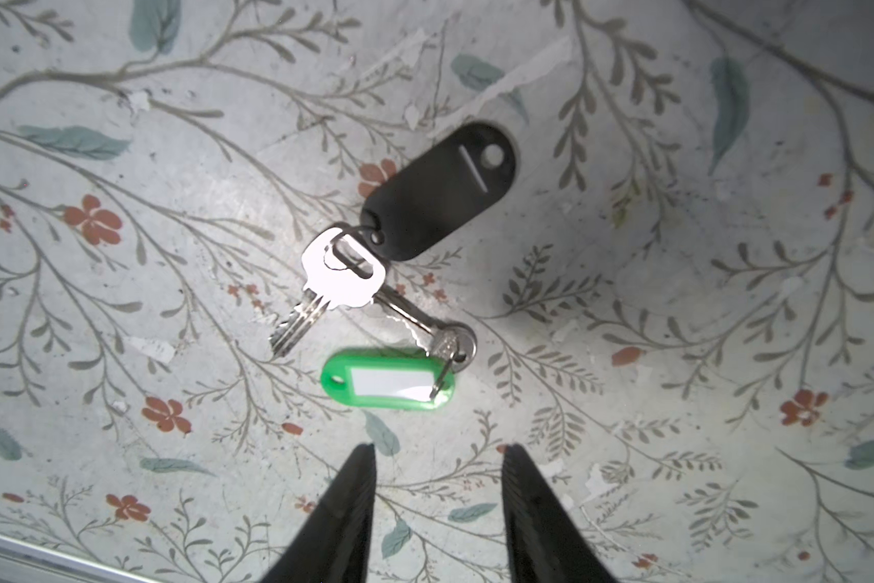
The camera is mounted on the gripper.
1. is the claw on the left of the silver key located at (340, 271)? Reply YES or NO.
NO.
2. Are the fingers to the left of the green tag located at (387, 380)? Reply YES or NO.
NO.
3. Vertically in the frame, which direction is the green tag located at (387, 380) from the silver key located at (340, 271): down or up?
Down.
